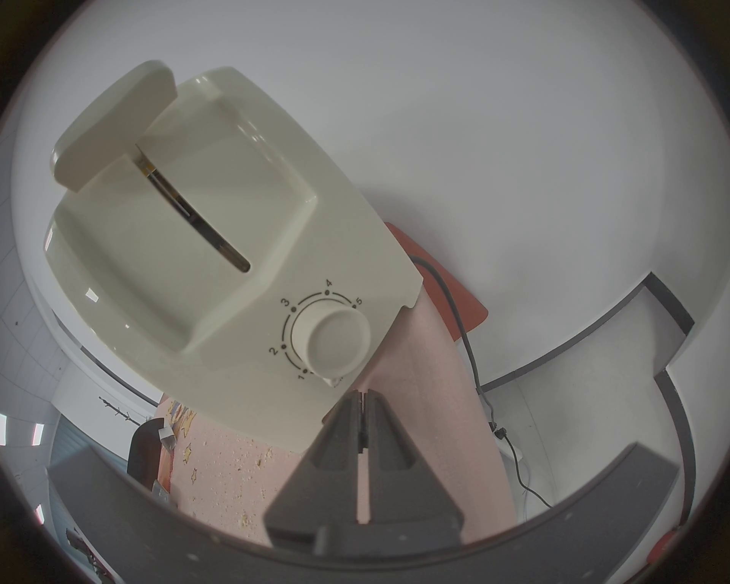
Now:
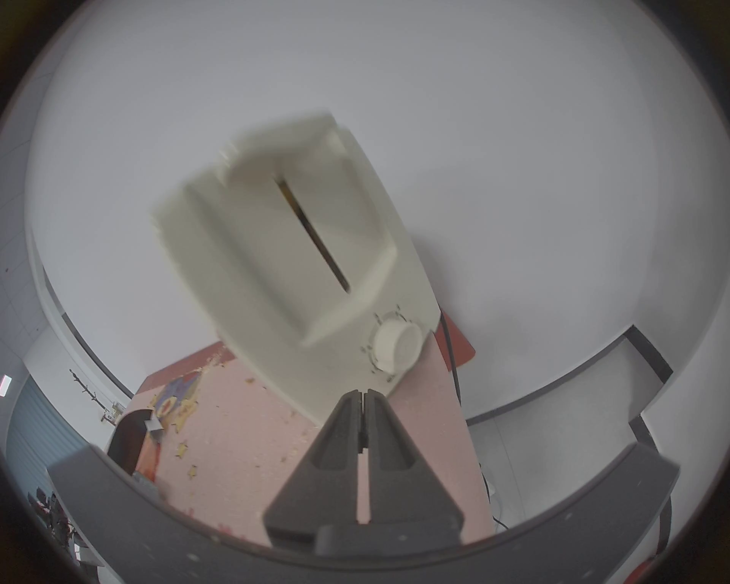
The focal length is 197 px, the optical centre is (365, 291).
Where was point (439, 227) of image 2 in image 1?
[422, 175]
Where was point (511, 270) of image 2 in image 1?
[515, 215]
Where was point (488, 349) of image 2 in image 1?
[500, 309]
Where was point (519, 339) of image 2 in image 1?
[533, 294]
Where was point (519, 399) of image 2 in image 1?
[539, 357]
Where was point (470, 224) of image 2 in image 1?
[457, 167]
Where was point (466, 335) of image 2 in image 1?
[474, 296]
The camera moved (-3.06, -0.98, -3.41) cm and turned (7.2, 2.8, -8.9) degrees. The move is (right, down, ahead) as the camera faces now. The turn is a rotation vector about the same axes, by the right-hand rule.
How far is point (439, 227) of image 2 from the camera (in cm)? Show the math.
Same point in image 1: (422, 175)
Lens distortion: too large to triangulate
Estimated depth ≈ 27.0 cm
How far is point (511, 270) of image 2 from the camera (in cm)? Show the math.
Same point in image 1: (515, 215)
Lens distortion: too large to triangulate
Estimated depth ≈ 29.8 cm
